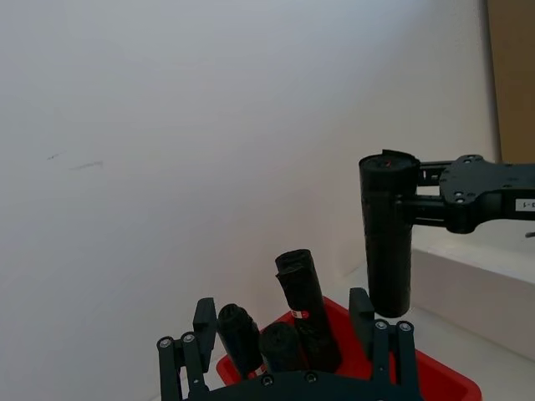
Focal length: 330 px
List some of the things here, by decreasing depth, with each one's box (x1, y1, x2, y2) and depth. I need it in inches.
1. brown cardboard box: [487, 0, 535, 163]; 27.0 in
2. red plastic bin: [217, 297, 482, 401]; 12.3 in

